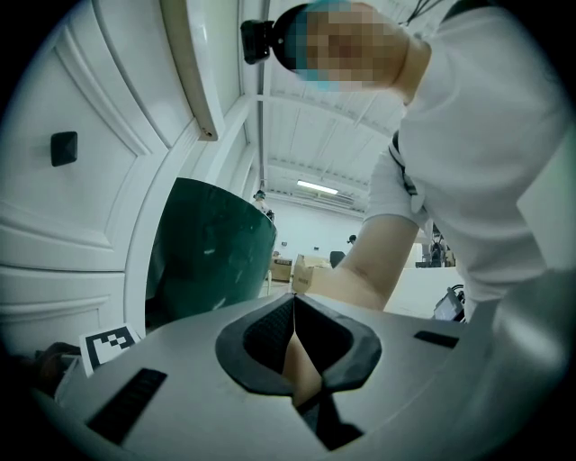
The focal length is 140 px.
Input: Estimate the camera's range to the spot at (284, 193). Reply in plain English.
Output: The depth of the spot at (284, 193) is 4.49 metres.
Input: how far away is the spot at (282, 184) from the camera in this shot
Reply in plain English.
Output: The spot at (282, 184) sits 4.14 metres from the camera.
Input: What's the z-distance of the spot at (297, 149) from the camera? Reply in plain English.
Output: The distance from the camera to the spot at (297, 149) comes out to 2.80 metres.
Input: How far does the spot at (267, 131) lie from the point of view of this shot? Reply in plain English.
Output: The picture puts the spot at (267, 131) at a depth of 2.18 metres.
